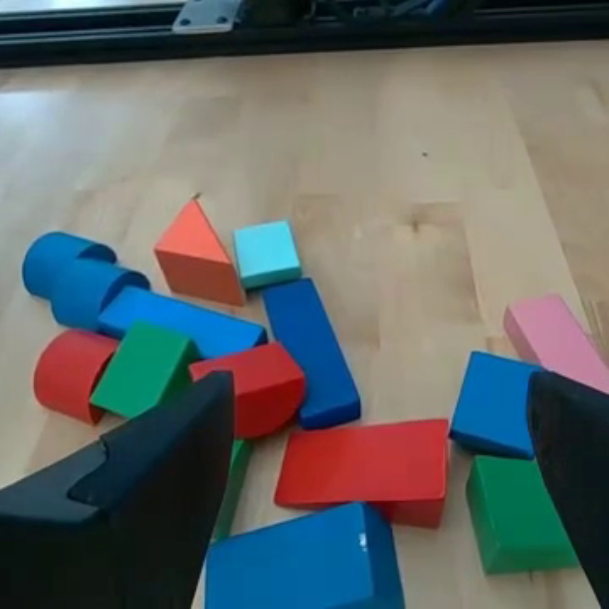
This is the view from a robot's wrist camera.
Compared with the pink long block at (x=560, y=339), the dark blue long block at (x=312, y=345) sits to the left in the photo.
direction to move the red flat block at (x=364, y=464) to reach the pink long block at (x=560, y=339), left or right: right
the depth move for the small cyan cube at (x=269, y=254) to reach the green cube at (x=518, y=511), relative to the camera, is closer
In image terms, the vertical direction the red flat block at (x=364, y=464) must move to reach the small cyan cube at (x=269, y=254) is up.
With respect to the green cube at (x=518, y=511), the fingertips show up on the left side of the frame.
